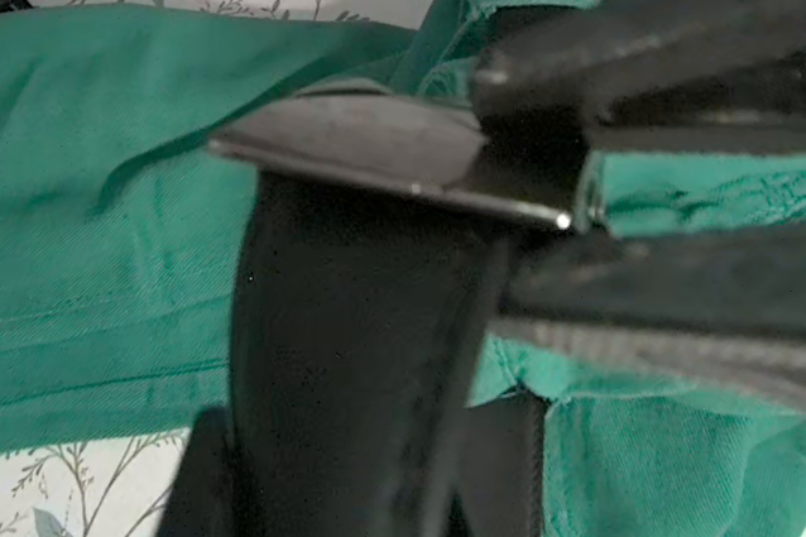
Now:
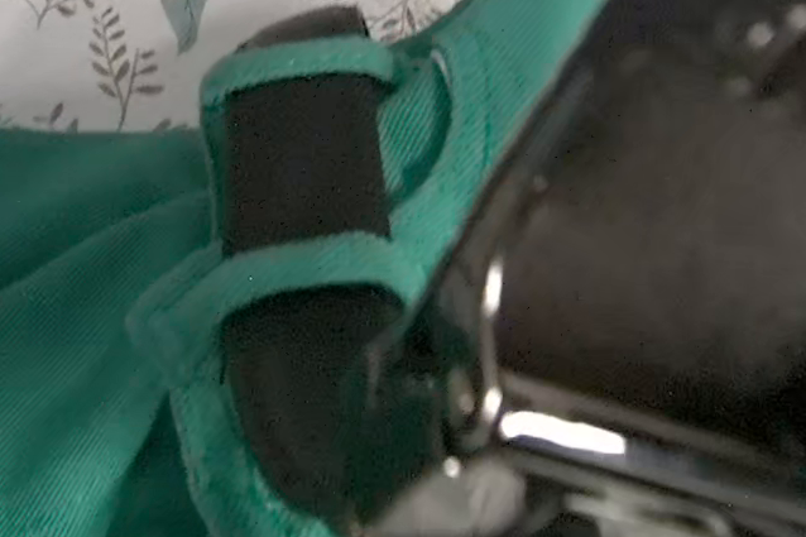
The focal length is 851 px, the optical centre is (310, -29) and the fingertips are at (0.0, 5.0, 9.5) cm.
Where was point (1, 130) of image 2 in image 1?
[240, 18]
